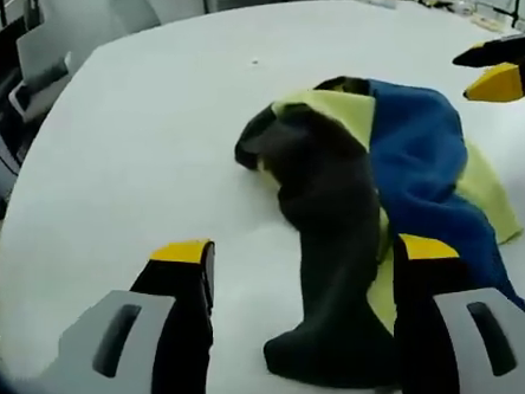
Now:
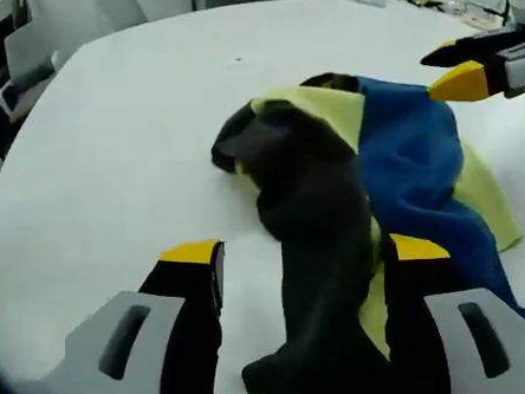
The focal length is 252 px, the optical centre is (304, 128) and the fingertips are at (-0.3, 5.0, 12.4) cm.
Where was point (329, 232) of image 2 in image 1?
[344, 221]
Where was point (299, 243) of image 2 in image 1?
[316, 232]
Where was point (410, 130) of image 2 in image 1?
[417, 130]
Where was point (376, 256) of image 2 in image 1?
[384, 244]
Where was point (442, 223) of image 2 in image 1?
[445, 215]
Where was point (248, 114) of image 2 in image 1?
[269, 115]
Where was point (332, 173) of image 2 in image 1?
[346, 170]
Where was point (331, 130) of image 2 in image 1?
[345, 131]
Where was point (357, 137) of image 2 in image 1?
[369, 137]
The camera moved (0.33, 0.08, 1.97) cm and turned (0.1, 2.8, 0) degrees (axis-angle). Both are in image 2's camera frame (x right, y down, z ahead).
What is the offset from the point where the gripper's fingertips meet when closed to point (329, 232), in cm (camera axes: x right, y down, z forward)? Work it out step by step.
Same point in image 1: (344, 221)
Lens distortion: small
With the camera's turn undone = (344, 221) rotated by (-0.1, -2.8, 0) degrees = (331, 221)
Disparity in y = 221 - 232 = -11 px
Pixels from centre = 221 - 128 = 93 px
Depth = (focal length * move down - pixels from centre * move ahead) / disparity = (252 * 0.08 - 93 * 1.97) / (-11) = (20.16 - 183.21) / (-11) = -163.05 / (-11) = 14.8 cm
Right of the camera: about 1.6 cm
Down from the camera: about 6.5 cm
Offset = (right, down, depth) - fingertips = (1.6, 6.5, 14.8) - (-0.3, 5.0, 12.4) = (1.9, 1.5, 2.4) cm
Is that point where the fingertips would close? no
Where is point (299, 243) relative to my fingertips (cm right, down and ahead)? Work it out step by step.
Same point in image 1: (316, 232)
Lens distortion: too large to triangulate
Depth by eye: about 15.0 cm
Right of the camera: about -0.3 cm
Down from the camera: about 7.3 cm
Offset = (right, down, depth) - fingertips = (-0.3, 7.3, 15.0) - (-0.3, 5.0, 12.4) = (0.0, 2.3, 2.6) cm
Is that point where the fingertips would close? no
